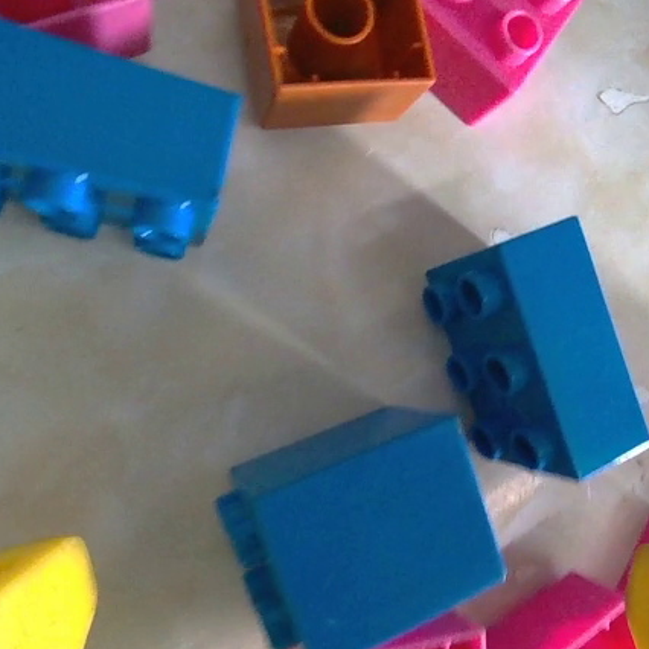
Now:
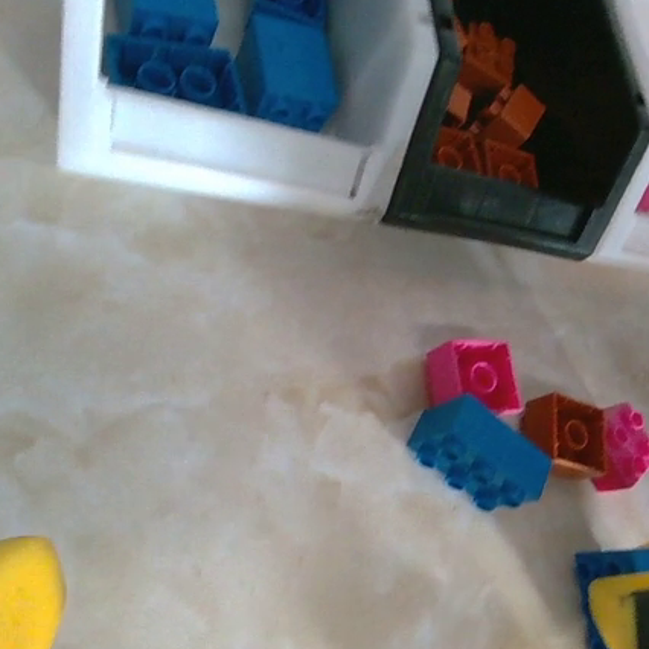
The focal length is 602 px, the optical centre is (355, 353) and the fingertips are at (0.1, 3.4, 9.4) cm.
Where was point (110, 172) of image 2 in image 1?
out of view
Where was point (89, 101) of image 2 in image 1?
out of view
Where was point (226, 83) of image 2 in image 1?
out of view
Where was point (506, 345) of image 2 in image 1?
out of view
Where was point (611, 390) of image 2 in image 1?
out of view
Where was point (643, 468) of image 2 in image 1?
[541, 37]
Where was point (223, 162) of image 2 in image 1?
out of view
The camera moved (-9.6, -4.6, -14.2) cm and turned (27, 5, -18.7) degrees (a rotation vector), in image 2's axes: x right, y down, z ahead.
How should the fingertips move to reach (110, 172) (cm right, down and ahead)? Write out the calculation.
Same point in image 1: out of view, so can't triangulate
Estimated depth ≈ 19.7 cm
Right of the camera = (x − centre x) × depth / focal length = (110 − 355) × 19.7 / 602 = -8.0 cm
Down from the camera = (y − centre y) × depth / focal length = (172 − 353) × 19.7 / 602 = -5.9 cm
From the fingertips = (right, down, depth) − fingertips = (-8.0, -5.9, 19.7) − (0.1, 3.4, 9.4) = (-8.1, -9.3, 10.3) cm
Between the fingers? no
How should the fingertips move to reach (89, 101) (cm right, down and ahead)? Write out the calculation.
Same point in image 1: out of view, so can't triangulate
Estimated depth ≈ 18.3 cm
Right of the camera ≈ -8.2 cm
Down from the camera ≈ -7.8 cm
From the fingertips = (right, down, depth) − fingertips = (-8.2, -7.8, 18.3) − (0.1, 3.4, 9.4) = (-8.3, -11.2, 8.9) cm
Between the fingers? no
